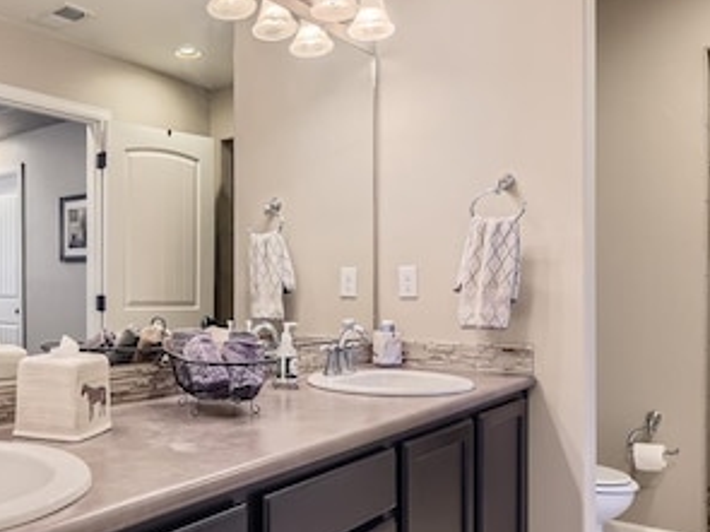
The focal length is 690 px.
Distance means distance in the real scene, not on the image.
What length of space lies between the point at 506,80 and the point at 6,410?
1.94 metres

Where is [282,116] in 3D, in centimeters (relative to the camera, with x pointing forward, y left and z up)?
(236, 26, 50)

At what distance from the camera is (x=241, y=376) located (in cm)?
155

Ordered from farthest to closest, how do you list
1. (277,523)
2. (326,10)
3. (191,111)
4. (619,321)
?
(619,321)
(326,10)
(191,111)
(277,523)

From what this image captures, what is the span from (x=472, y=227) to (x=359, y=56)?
810 mm

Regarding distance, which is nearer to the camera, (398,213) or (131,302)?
(131,302)

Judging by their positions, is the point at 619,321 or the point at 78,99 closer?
the point at 78,99

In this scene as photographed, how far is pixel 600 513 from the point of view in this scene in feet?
8.71

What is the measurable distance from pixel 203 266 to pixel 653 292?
2064mm

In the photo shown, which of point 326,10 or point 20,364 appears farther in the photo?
point 326,10

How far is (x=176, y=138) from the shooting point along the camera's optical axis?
1.92m

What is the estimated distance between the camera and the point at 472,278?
7.85ft

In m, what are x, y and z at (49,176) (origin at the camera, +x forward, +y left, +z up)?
(1.53, 0.72, 0.21)

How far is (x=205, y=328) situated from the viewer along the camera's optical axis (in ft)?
6.53

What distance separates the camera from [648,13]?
3289 mm

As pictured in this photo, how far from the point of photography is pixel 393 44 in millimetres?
2727

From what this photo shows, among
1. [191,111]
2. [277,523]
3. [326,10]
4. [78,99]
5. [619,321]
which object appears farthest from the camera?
[619,321]

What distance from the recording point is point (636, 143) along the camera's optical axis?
3281mm

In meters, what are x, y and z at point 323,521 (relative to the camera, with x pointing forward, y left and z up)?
(1.37, 0.07, -0.51)

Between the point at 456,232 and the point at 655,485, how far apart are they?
4.86 feet

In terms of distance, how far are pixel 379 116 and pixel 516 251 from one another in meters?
0.76

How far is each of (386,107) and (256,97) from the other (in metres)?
0.66

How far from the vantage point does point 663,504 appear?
3.15 metres
